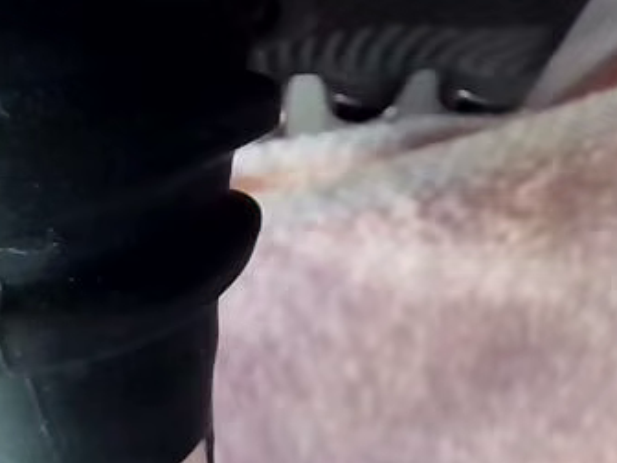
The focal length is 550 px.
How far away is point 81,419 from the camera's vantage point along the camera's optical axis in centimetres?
6.0

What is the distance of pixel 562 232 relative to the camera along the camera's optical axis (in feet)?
0.455

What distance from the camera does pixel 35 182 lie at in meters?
0.051

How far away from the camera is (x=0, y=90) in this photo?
4.9cm

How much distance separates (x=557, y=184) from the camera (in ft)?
0.455

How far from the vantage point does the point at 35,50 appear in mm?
49

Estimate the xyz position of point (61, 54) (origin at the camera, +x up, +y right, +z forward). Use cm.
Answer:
(1.5, -2.2, 5.0)

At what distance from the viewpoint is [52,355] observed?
0.056 metres

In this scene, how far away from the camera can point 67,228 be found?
0.176 feet

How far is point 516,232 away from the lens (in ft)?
0.452

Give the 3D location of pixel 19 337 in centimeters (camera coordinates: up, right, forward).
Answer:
(-1.1, -2.9, 5.5)
